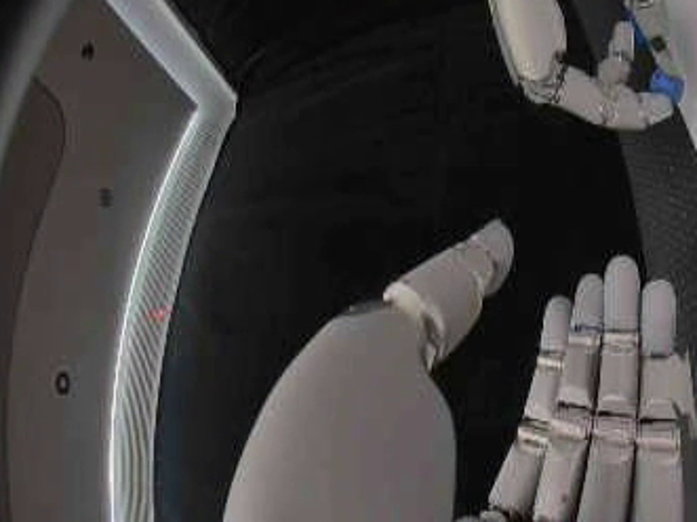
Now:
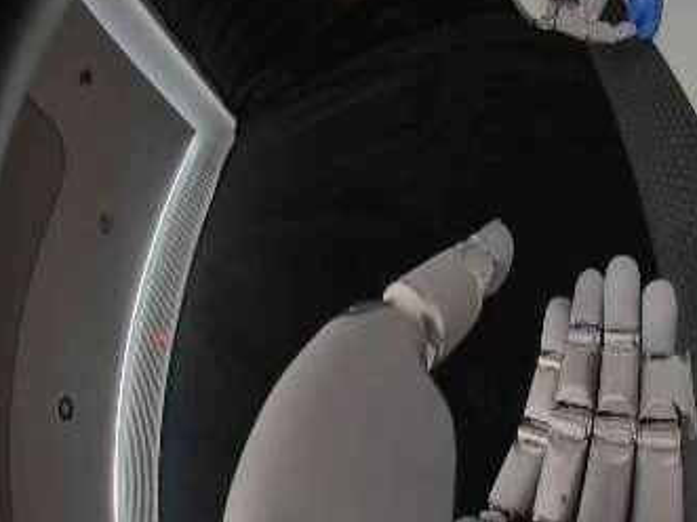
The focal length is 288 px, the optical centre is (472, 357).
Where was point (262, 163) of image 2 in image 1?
[262, 141]
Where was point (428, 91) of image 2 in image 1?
[431, 77]
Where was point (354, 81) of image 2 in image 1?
[358, 62]
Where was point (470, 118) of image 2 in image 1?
[472, 107]
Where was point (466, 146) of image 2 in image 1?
[467, 134]
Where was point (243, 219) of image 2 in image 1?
[242, 197]
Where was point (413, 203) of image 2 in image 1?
[414, 188]
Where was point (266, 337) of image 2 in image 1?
[264, 315]
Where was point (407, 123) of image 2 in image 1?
[410, 108]
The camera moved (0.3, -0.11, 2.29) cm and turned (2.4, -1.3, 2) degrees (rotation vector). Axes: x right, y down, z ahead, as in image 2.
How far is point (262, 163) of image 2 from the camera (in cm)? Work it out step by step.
In image 1: (262, 141)
Lens distortion: too large to triangulate
Depth ~ 109.7 cm
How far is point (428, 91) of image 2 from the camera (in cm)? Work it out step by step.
In image 1: (431, 77)
Lens distortion: too large to triangulate
Depth ~ 84.4 cm
